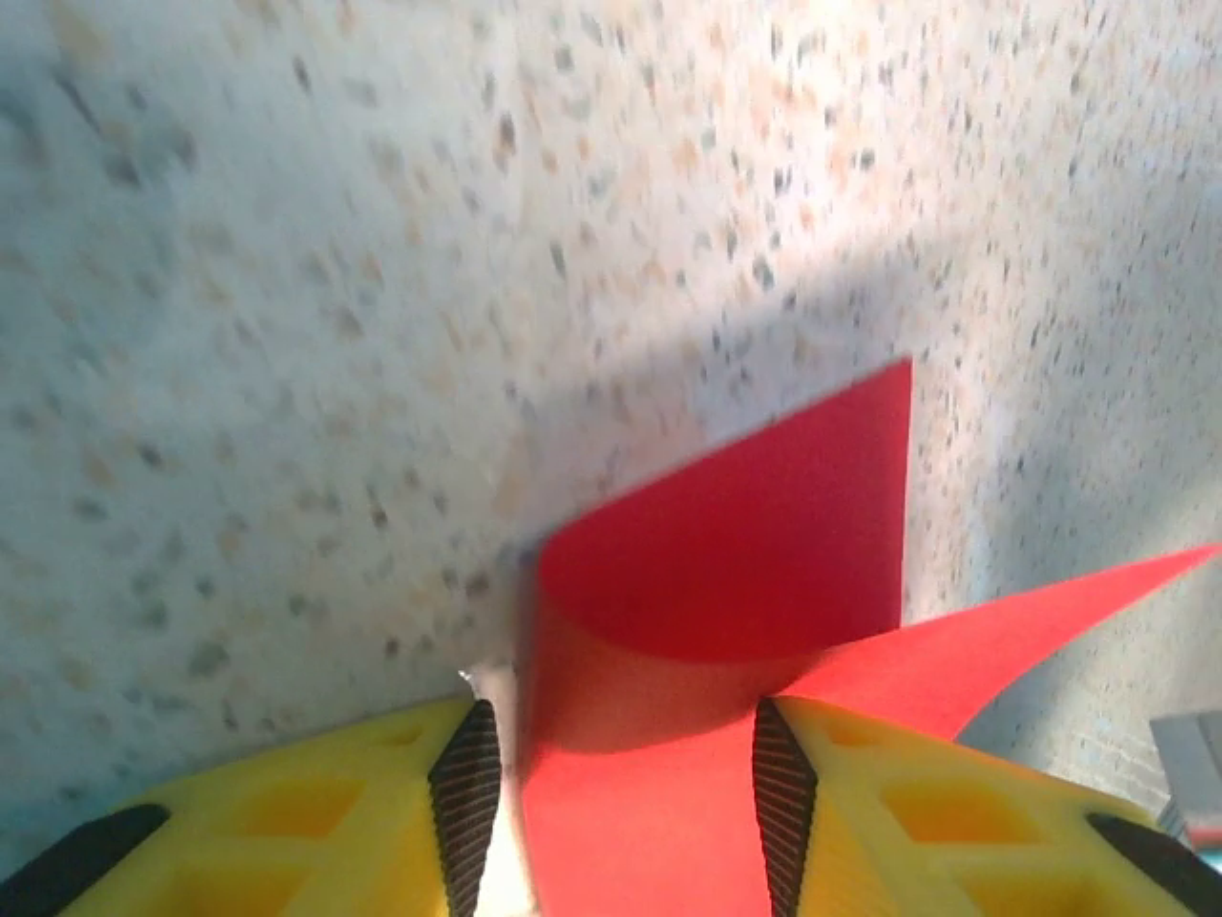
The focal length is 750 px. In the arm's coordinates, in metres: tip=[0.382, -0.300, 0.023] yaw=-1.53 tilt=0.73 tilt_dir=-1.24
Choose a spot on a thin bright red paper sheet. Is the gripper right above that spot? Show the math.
Thin bright red paper sheet: pixel (732, 583)
Where the gripper would land: (568, 691)
Offset right in the image ≈ 0.032 m
Offset up in the image ≈ 0.006 m
Image right, in the arm's axes = (cos(yaw), sin(yaw)) = (cos(-1.53), sin(-1.53)) = (0.041, -0.999)
Image up, in the arm's axes = (-sin(yaw), cos(yaw)) = (0.999, 0.041)
Move = offset right · image right + offset up · image up = 0.032 · (0.041, -0.999) + 0.006 · (0.999, 0.041) = (0.007, -0.032) m
New position = tip + move = (0.382, -0.300) + (0.007, -0.032) = (0.389, -0.332) m
Distance to move = √(0.007² + (-0.032)²) = 0.033 m
Lined up (within 0.02 m)? 0.033 ≥ 0.02, so no
